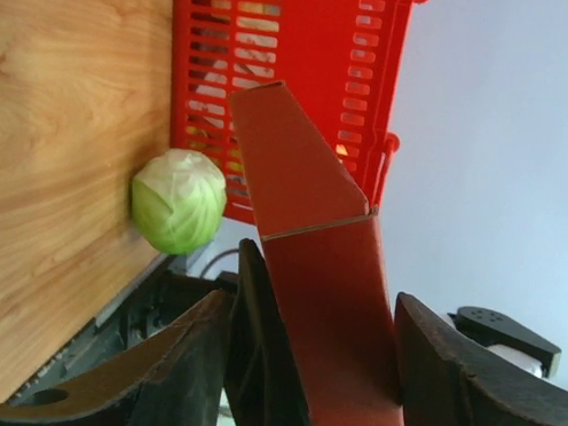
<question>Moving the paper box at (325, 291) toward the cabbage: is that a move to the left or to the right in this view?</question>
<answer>left</answer>
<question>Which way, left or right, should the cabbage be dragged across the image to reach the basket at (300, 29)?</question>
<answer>right</answer>
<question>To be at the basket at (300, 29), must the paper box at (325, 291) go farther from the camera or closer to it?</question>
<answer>farther</answer>
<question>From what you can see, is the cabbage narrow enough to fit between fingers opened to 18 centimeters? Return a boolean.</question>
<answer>true</answer>
